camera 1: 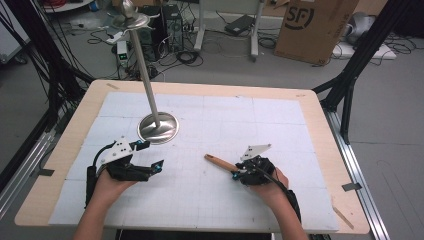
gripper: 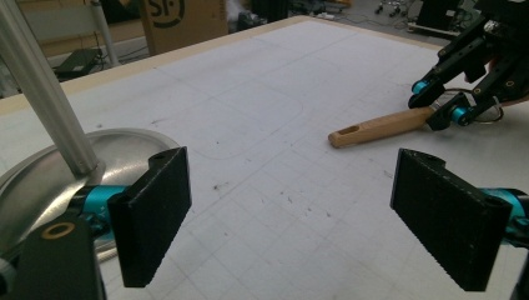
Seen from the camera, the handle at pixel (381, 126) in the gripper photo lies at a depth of eleven inches.
